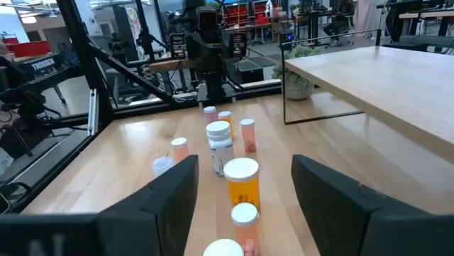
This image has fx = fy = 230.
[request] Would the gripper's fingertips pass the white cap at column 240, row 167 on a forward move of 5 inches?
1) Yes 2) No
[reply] 2
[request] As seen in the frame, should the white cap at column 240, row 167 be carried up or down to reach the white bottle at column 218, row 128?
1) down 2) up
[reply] 2
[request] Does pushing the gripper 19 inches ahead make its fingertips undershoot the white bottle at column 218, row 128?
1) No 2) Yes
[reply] 1
